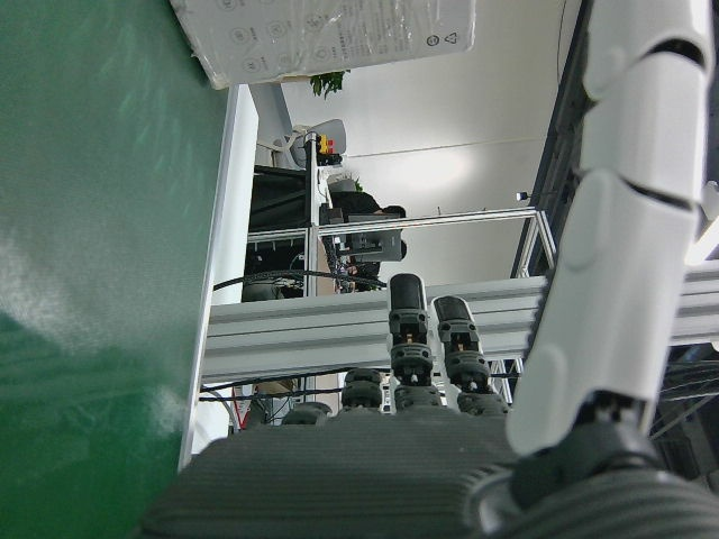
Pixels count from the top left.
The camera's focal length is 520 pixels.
Input: Distance of the box at (327, 34) from the lens in cm? Number only. Not visible? Then just say missing.
Output: 30.7
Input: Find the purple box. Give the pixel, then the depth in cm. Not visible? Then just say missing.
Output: missing
